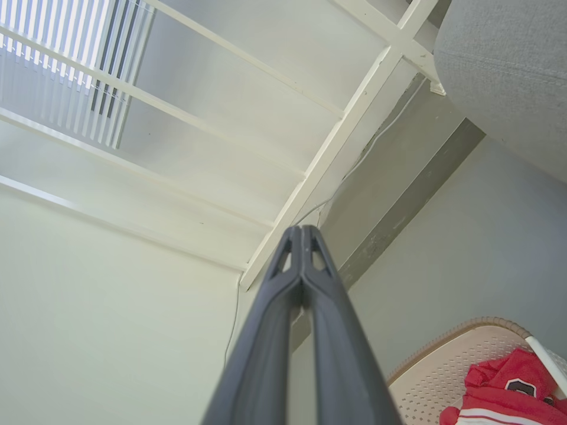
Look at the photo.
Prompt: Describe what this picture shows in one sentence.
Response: A tilted view past a grey gripper shows a pale room with a white frame, a grey padded surface and a basket holding red fabric.

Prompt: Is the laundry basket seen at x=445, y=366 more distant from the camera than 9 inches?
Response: yes

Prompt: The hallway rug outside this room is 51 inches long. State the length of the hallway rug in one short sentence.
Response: The hallway rug is 51 inches long.

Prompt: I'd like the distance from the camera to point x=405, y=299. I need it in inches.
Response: 25.2 inches

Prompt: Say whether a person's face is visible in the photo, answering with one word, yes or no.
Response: No

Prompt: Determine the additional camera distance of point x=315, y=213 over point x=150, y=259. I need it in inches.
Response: 6.8 inches

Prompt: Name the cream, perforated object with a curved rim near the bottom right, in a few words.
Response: A laundry basket

